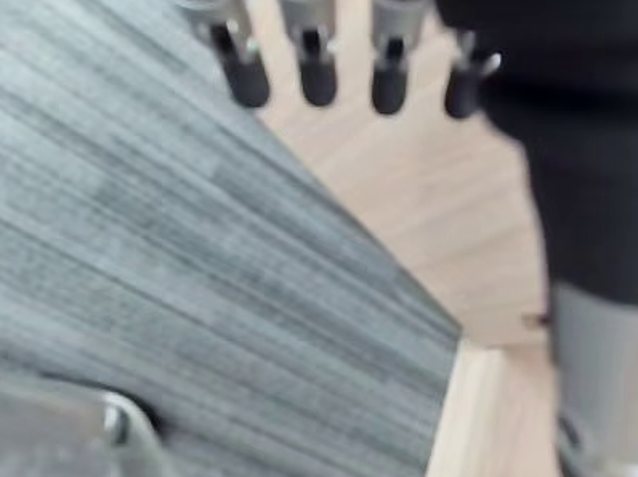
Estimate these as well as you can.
how far apart the spot at column 260, row 143 and the spot at column 390, row 154
(A) 17.8 cm
(B) 27.3 cm
Answer: A
Distance, the spot at column 448, row 410 to the spot at column 74, row 381?
(A) 77.4 cm
(B) 162.1 cm
(C) 37.0 cm
Answer: C
For this image, is the spot at column 448, row 410 less than 30 cm away from the camera?
(A) Yes
(B) No
Answer: B
Which sits further from the lens, the spot at column 260, row 143 or the spot at column 74, row 381?
(A) the spot at column 260, row 143
(B) the spot at column 74, row 381
Answer: A
